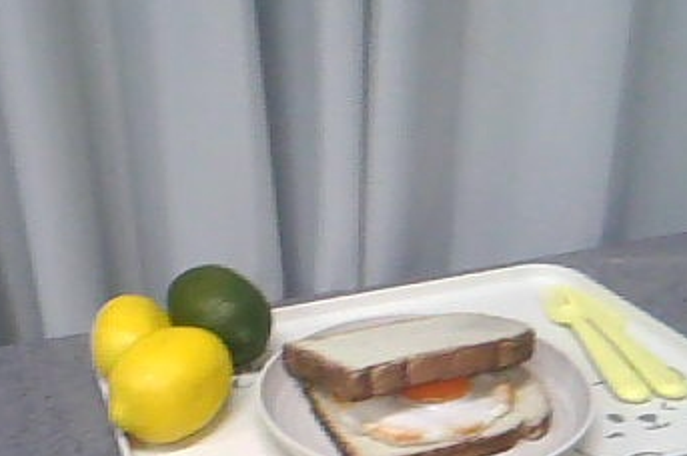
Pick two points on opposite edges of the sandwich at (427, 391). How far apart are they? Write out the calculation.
Actual span ~ 13.7 cm
Edges: (314, 414), (530, 371)
Span in the image = sqrt((530 - 314)**2 + (414 - 371)**2) = 220 px
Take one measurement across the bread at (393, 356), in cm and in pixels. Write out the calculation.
Actual span ~ 14.6 cm
Edges: (294, 376), (532, 329)
Span in the image = sqrt((532 - 294)**2 + (376 - 329)**2) = 243 px
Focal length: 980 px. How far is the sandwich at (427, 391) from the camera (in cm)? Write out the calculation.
Depth = focal length * actual span / span in the image = 980 * 13.7 / 220 = 61.0 cm
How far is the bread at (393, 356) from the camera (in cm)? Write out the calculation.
Depth = focal length * actual span / span in the image = 980 * 14.6 / 243 = 58.9 cm
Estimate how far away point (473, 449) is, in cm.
54.7
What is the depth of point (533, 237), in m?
0.860
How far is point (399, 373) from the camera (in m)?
0.553
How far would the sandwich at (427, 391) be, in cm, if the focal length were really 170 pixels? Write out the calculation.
Depth = focal length * actual span / span in the image = 170 * 13.7 / 220 = 10.6 cm
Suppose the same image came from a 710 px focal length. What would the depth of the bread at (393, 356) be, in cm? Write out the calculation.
Depth = focal length * actual span / span in the image = 710 * 14.6 / 243 = 42.7 cm
